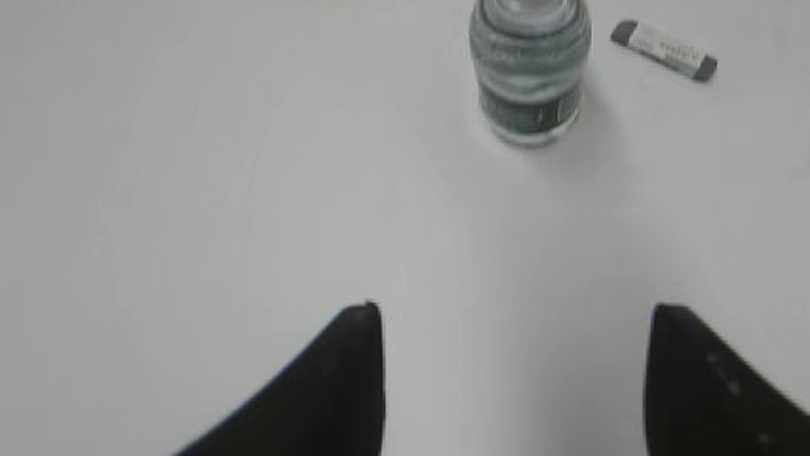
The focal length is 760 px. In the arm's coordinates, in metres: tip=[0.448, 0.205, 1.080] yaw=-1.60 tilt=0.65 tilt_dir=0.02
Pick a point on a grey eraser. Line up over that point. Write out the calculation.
Grey eraser: pixel (665, 50)
Going straight down, the gripper lands at: (525, 376)
Offset right in the picture ≈ 0.085 m
Offset up in the picture ≈ 0.187 m
Picture right, in the arm's axes = (cos(yaw), sin(yaw)) = (cos(-1.60), sin(-1.60)) = (-0.029, -1.000)
Picture up, in the arm's axes = (-sin(yaw), cos(yaw)) = (1.000, -0.029)
Move = offset right × picture right + offset up × picture up = 0.085 × (-0.029, -1.000) + 0.187 × (1.000, -0.029) = (0.185, -0.090) m
Target = tip + move = (0.448, 0.205) + (0.185, -0.090) = (0.633, 0.115) m
Distance to move = √(0.185² + (-0.090)²) = 0.206 m
Lined up to begin with (within 0.02 m)? 0.206 ≥ 0.02, so no
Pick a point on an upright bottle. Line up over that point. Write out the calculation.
Upright bottle: pixel (530, 44)
Going straight down, the gripper lands at: (525, 376)
Offset right in the picture ≈ 0.004 m
Offset up in the picture ≈ 0.135 m
Picture right, in the arm's axes = (cos(yaw), sin(yaw)) = (cos(-1.60), sin(-1.60)) = (-0.029, -1.000)
Picture up, in the arm's axes = (-sin(yaw), cos(yaw)) = (1.000, -0.029)
Move = offset right × picture right + offset up × picture up = 0.004 × (-0.029, -1.000) + 0.135 × (1.000, -0.029) = (0.135, -0.008) m
Target = tip + move = (0.448, 0.205) + (0.135, -0.008) = (0.583, 0.197) m
Distance to move = √(0.135² + (-0.008)²) = 0.135 m
Lined up to begin with (within 0.02 m)? 0.135 ≥ 0.02, so no
